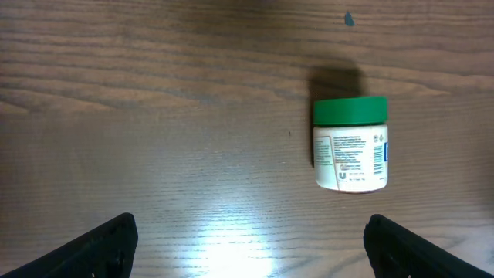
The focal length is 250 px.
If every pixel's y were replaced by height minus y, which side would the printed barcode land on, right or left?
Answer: right
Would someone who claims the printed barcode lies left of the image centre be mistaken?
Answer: yes
